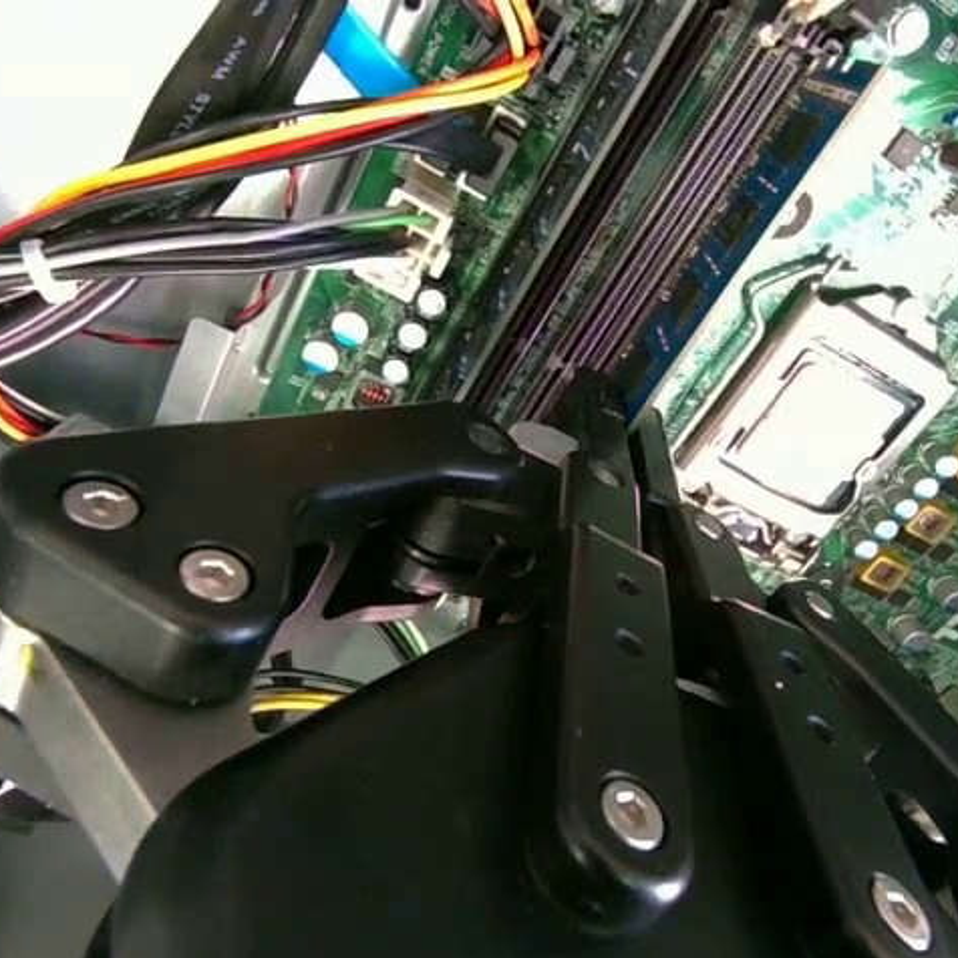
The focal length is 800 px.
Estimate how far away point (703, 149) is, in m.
0.157
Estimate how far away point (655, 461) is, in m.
0.150
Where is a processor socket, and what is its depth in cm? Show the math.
Position in the image: (828, 401)
Endpoints: (749, 510), (887, 322)
Span in pixels = √((887 − 749)² + (510 − 322)²) = 233 px
Physical span ≈ 5.5 cm
Distance from the camera = focal length × physical span ÷ span in pixels = 800 × 5.5 ÷ 233 = 18.9 cm
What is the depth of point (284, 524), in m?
0.084
